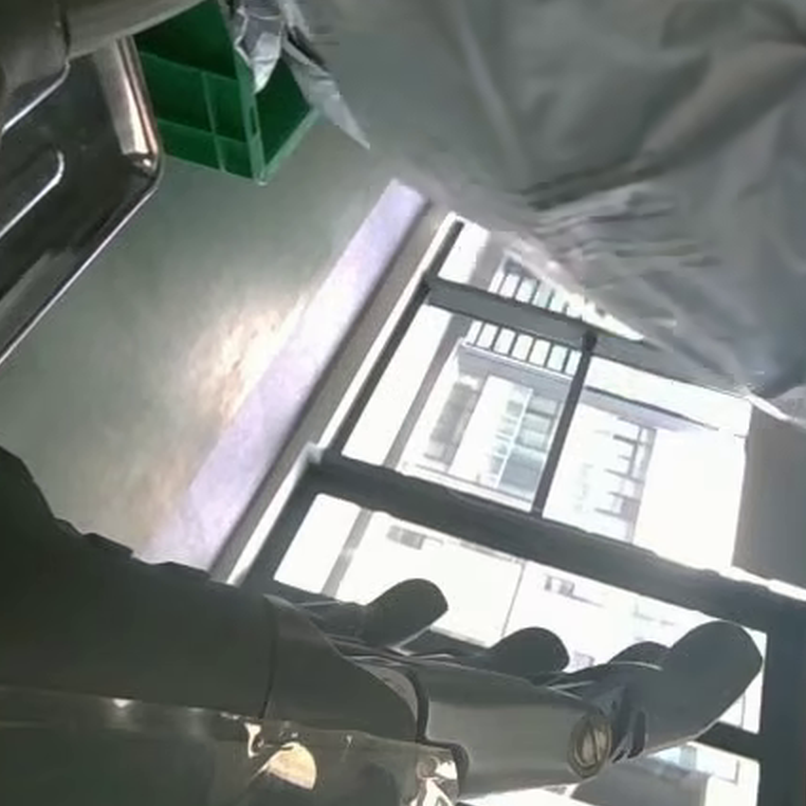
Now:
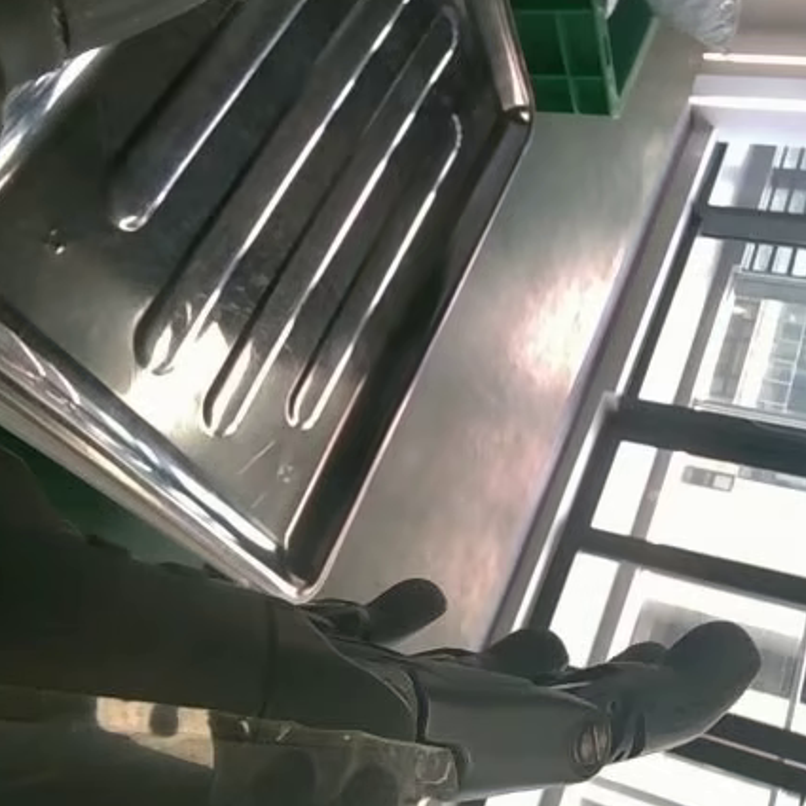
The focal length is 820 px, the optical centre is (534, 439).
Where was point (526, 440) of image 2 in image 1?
[155, 482]
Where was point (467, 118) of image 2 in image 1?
[72, 153]
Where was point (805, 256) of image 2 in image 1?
[525, 341]
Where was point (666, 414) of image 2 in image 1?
[370, 473]
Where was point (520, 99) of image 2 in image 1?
[143, 146]
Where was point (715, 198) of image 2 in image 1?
[447, 271]
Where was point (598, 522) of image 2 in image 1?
[282, 576]
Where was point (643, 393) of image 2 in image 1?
[348, 450]
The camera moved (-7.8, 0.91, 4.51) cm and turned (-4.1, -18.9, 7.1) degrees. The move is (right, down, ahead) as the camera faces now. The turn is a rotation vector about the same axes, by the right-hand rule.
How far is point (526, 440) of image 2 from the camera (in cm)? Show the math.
In image 1: (155, 482)
Lens distortion: small
With the camera's turn undone = (155, 482) rotated by (4.1, 18.9, -7.1) degrees = (453, 448)
Disparity in x = 453 − 526 = -73 px
Pixels from centre = 453 − 534 = -81 px
Depth = (focal length × move right − pixels from centre × move ahead) / disparity = (820 × (-7.8) − (-81) × 4.51) / (-73) = (-6396 − (-365.31)) / (-73) = -6030.69 / (-73) = 82.6 cm
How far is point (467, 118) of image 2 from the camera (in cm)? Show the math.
In image 1: (72, 153)
Lens distortion: small
With the camera's turn undone = (72, 153) rotated by (4.1, 18.9, -7.1) degrees = (344, 163)
Disparity in x = 344 − 467 = -123 px
Pixels from centre = 344 − 534 = -190 px
Depth = (focal length × move right − pixels from centre × move ahead) / disparity = (820 × (-7.8) − (-190) × 4.51) / (-123) = (-6396 − (-856.9)) / (-123) = -5539.1 / (-123) = 45.0 cm
